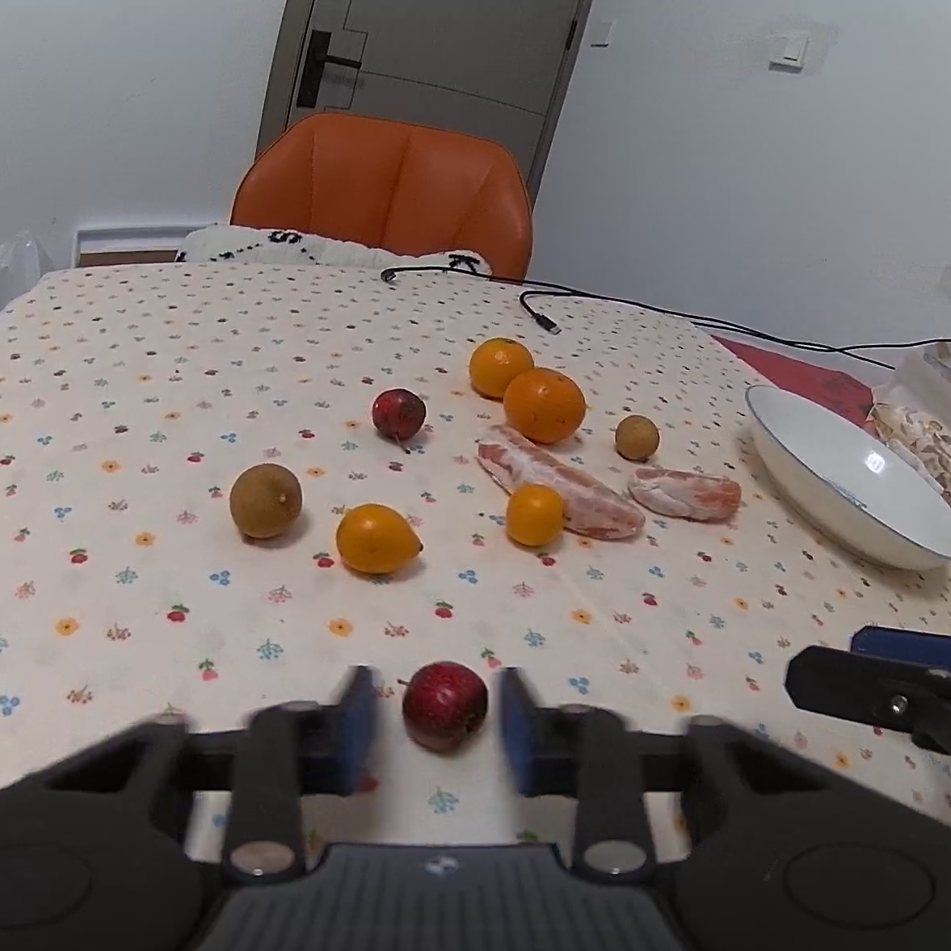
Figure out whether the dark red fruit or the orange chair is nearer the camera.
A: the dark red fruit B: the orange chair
A

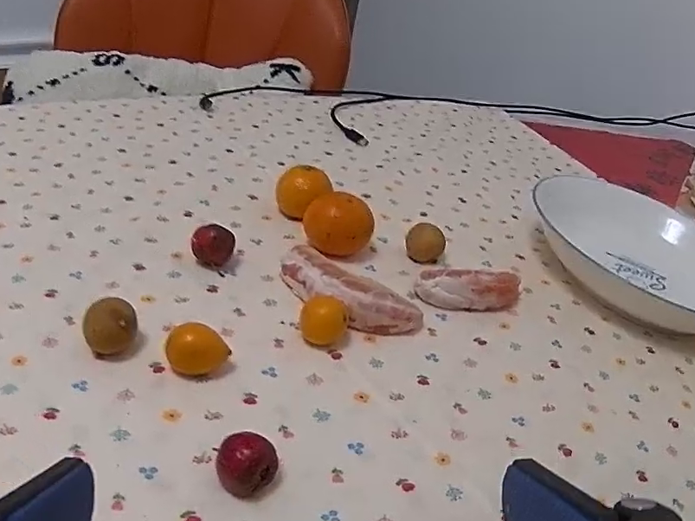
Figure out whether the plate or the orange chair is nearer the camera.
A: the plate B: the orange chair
A

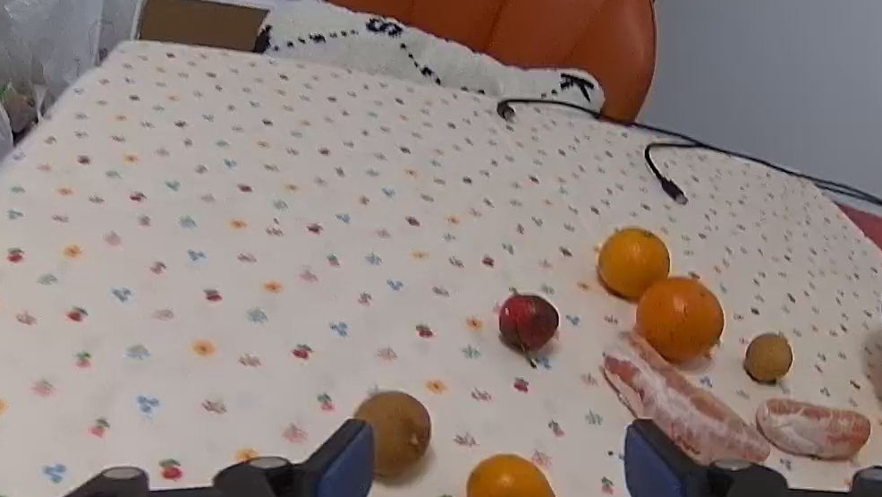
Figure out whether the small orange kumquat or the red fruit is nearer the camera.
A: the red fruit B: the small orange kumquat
B

